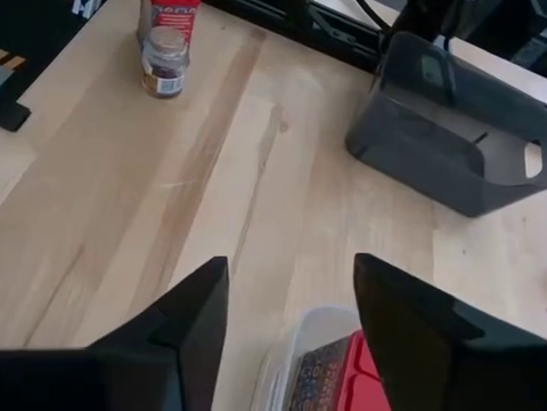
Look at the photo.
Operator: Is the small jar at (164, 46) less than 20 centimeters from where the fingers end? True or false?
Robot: False
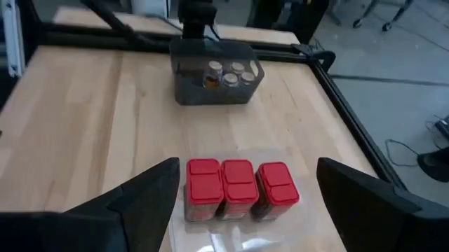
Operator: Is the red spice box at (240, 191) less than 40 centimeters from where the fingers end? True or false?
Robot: True
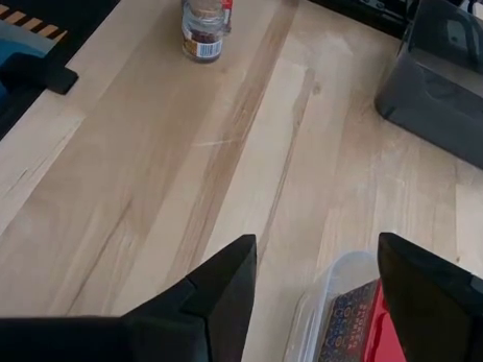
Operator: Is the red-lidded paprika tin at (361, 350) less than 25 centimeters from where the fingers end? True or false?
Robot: True
